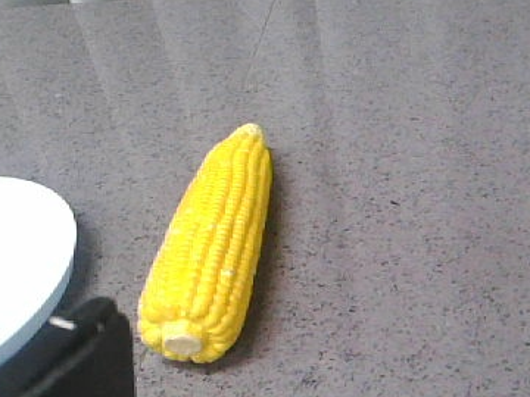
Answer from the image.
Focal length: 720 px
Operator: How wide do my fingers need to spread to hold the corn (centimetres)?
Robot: 4.8
